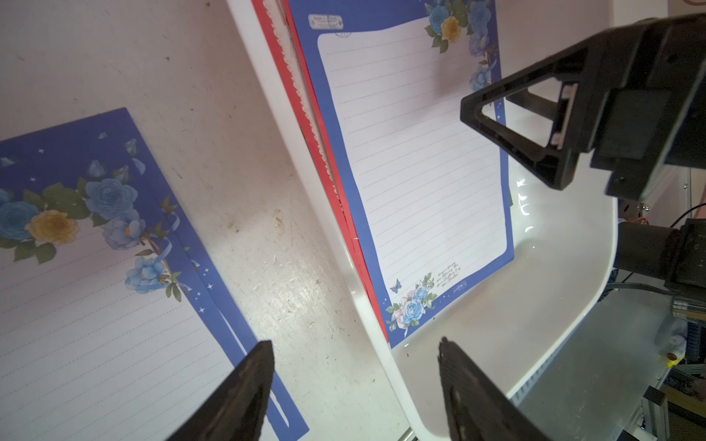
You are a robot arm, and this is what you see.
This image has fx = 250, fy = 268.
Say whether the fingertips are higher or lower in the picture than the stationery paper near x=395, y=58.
lower

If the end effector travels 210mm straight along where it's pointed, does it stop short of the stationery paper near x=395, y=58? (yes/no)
no

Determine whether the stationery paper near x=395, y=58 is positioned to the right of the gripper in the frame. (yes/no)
yes

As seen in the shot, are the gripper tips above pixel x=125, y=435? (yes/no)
yes

